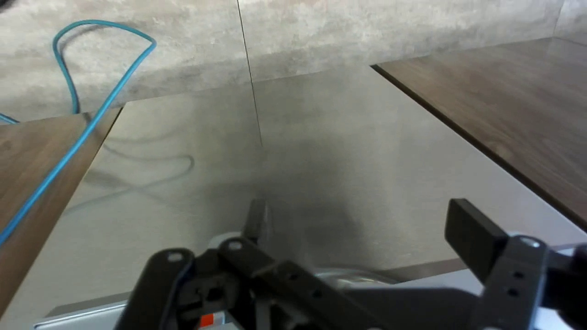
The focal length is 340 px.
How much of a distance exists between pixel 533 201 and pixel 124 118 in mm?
702

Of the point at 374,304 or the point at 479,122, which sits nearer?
the point at 374,304

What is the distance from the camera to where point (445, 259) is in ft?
1.103

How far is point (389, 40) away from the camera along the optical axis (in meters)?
0.848

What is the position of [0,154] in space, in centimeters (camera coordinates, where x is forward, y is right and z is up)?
(59.8, -52.3, 2.4)

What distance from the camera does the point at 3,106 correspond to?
0.762m

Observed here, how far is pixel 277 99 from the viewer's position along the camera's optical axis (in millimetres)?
702

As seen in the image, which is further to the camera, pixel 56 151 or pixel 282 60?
pixel 282 60

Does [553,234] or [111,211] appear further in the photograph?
[111,211]

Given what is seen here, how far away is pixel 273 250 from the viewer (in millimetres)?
364

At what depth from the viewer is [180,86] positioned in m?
0.817

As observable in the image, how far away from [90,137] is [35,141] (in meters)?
0.103

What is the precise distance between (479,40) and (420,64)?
9.27 inches

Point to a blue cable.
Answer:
(101, 110)

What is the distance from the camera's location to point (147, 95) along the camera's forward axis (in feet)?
2.673

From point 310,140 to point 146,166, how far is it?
260 millimetres

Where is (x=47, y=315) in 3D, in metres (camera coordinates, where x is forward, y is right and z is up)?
(0.316, -0.233, -0.139)

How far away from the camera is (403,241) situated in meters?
0.359
